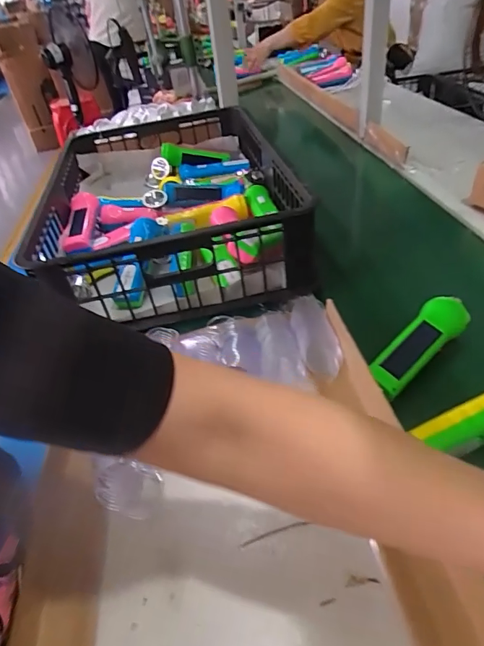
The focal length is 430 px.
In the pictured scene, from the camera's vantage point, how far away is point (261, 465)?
0.817 ft

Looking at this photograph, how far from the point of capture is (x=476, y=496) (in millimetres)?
221

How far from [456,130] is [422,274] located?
0.685 metres

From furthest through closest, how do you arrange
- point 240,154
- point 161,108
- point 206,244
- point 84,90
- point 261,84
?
point 84,90 → point 261,84 → point 161,108 → point 240,154 → point 206,244

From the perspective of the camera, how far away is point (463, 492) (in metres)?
0.224

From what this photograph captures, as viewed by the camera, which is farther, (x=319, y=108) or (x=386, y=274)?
(x=319, y=108)

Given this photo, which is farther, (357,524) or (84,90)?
(84,90)

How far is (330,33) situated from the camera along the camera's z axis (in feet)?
5.829

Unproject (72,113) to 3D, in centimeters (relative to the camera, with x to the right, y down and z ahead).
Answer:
(-82.2, -101.5, 210.8)

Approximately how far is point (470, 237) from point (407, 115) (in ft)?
2.343

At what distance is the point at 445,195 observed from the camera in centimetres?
81.1

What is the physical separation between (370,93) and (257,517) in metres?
1.546

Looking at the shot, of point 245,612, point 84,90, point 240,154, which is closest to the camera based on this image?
point 245,612

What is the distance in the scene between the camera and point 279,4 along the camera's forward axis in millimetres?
2230

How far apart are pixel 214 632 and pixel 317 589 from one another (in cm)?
8.5

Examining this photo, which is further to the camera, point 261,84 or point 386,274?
point 261,84

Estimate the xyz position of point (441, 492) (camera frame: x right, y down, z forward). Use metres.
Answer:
(0.104, 0.088, 0.226)

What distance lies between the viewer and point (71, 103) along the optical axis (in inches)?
81.21

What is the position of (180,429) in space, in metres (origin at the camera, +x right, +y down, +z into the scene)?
(-0.035, 0.061, 0.248)

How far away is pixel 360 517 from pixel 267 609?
157 millimetres

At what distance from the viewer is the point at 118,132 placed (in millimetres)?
887

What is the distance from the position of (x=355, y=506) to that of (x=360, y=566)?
0.148 meters

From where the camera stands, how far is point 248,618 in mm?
335
